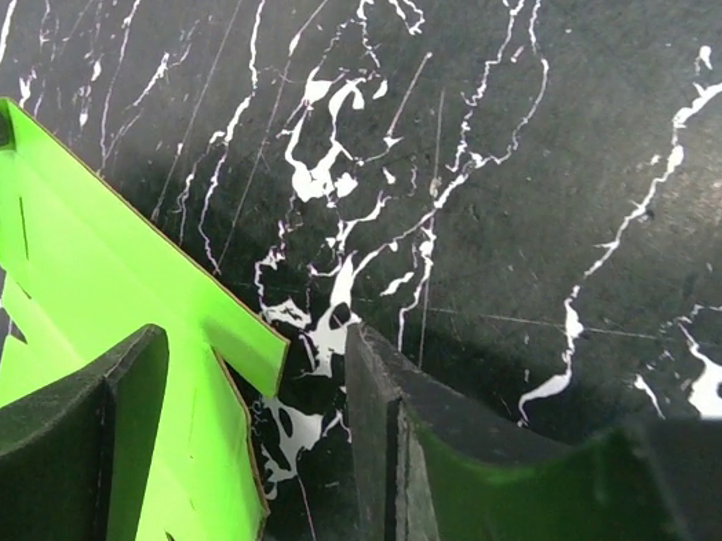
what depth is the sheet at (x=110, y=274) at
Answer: It's about 188 millimeters away.
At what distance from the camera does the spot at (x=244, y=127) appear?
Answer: Roughly 211 millimeters.
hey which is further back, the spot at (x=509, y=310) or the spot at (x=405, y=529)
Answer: Probably the spot at (x=509, y=310).
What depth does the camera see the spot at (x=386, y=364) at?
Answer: 112 millimeters from the camera.
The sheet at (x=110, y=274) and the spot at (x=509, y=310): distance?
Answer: The distance is about 124 millimeters.
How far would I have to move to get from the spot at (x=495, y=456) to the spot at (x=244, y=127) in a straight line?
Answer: Approximately 170 millimeters.
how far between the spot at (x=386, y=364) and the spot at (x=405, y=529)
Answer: About 32 millimeters, straight-line.
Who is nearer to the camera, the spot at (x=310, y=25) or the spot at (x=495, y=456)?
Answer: The spot at (x=495, y=456), by the look of it.
